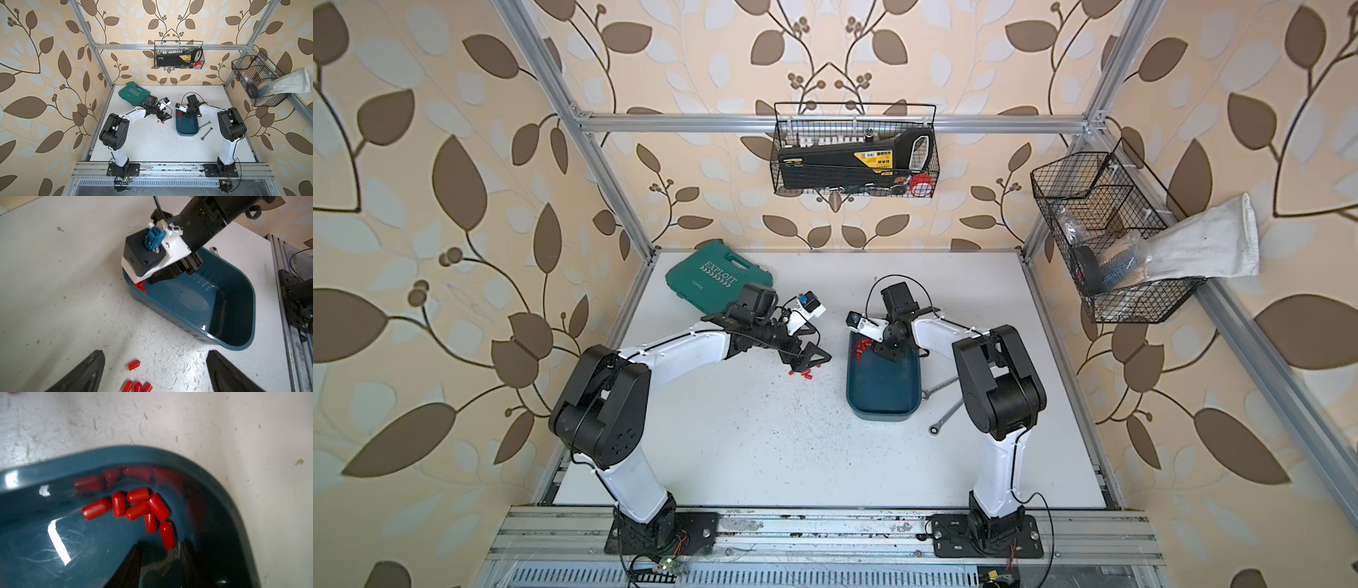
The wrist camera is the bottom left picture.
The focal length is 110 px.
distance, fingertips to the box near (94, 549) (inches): 2.1
